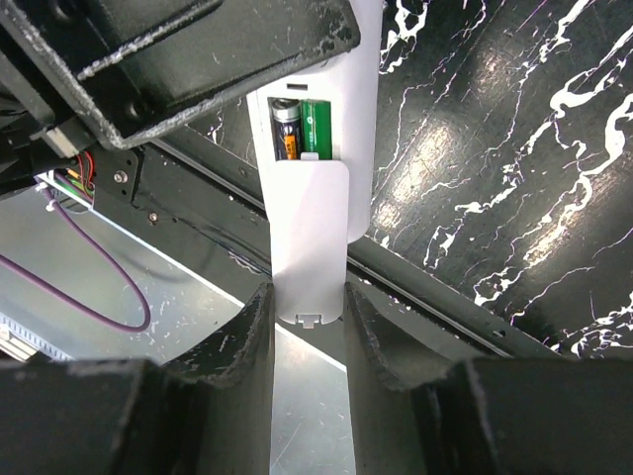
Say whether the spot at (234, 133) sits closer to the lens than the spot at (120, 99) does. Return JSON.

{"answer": false}

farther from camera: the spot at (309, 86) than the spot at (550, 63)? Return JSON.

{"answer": false}

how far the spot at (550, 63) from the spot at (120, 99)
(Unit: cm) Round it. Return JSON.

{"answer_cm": 28}

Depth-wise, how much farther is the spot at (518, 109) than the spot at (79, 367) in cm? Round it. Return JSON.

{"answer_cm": 25}

